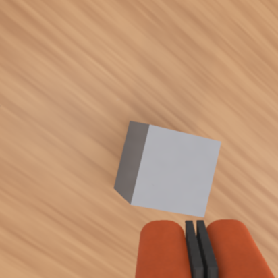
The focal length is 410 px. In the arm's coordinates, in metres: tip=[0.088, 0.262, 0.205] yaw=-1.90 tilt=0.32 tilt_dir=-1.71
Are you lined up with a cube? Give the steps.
Cube: at (167, 169)
Spot straight below the gripper: (94, 157)
Offset right in the image ≈ 0.037 m
Offset up in the image ≈ -0.004 m
Image right, in the arm's axes = (cos(yaw), sin(yaw)) = (cos(-1.90), sin(-1.90)) = (-0.323, -0.946)
Image up, in the arm's axes = (-sin(yaw), cos(yaw)) = (0.946, -0.323)
Move = offset right × image right + offset up × image up = 0.037 × (-0.323, -0.946) + (-0.004) × (0.946, -0.323) = (-0.016, -0.034) m
Goal = tip + move = (0.088, 0.262) + (-0.016, -0.034) = (0.072, 0.228) m
Length of the move = √((-0.016)² + (-0.034)²) = 0.038 m
Lined up (within 0.02 m)? 0.038 ≥ 0.02, so no
